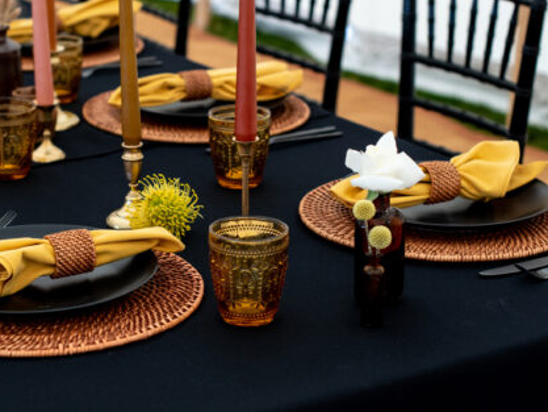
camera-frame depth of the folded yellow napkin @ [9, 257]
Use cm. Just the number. 155.8
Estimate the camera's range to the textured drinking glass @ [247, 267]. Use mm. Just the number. 1518
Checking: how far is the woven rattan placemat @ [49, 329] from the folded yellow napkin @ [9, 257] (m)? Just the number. 0.087
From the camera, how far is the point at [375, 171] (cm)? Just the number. 154.2
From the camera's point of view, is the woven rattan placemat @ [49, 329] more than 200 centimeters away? no
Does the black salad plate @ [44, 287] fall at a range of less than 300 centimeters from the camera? yes
